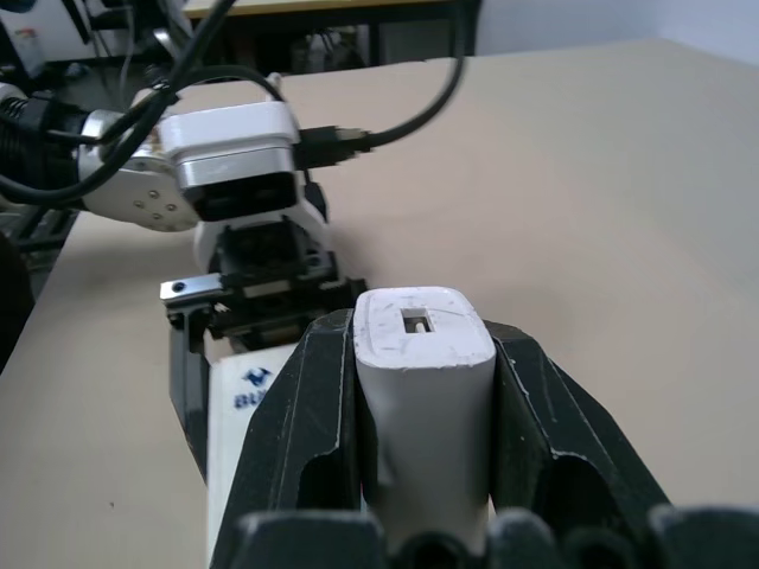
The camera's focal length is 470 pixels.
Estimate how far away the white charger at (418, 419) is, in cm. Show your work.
Real size ≈ 1.8 cm
Edges: (372, 419), (490, 419)
Size in the image = 490 - 372 = 118 px
Distance = focal length · real size / size in the image = 470 · 1.8 / 118 = 7.2 cm
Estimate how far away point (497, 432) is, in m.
0.07
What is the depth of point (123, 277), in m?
0.30
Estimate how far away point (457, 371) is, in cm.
6.7
